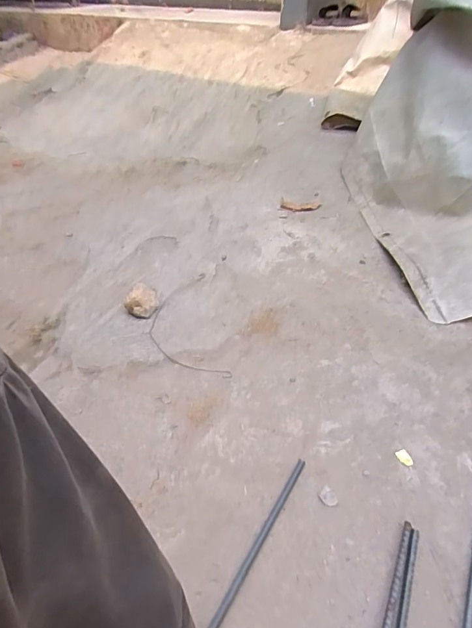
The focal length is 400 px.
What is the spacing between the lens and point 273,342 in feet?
2.462

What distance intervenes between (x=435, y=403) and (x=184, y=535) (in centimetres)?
43.8

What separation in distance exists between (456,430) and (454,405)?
4.9cm

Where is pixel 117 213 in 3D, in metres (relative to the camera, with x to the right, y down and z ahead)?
(-0.362, -0.307, 1.225)

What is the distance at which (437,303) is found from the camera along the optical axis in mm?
813

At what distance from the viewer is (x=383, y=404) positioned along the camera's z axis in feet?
2.119

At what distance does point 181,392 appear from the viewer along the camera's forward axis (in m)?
0.672

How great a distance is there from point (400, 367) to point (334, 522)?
30.4cm

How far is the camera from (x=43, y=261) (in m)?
1.043

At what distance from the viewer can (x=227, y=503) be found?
21.10 inches

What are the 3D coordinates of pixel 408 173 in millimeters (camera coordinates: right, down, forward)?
(456, -373, 1060)

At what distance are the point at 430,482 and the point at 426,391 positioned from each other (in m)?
0.162

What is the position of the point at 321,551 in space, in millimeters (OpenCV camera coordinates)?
(106, 295, 493)

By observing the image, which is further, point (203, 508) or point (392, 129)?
point (392, 129)

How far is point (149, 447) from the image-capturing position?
597mm

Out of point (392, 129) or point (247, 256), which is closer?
point (247, 256)

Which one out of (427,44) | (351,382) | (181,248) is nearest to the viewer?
(351,382)

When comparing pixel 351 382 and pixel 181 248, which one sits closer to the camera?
pixel 351 382

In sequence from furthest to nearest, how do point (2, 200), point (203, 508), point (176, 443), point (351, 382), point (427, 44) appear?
point (2, 200)
point (427, 44)
point (351, 382)
point (176, 443)
point (203, 508)

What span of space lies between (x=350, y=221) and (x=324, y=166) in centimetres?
32.5

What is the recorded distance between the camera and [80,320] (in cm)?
79.4

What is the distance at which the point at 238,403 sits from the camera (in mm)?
655

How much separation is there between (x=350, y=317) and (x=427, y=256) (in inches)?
9.15
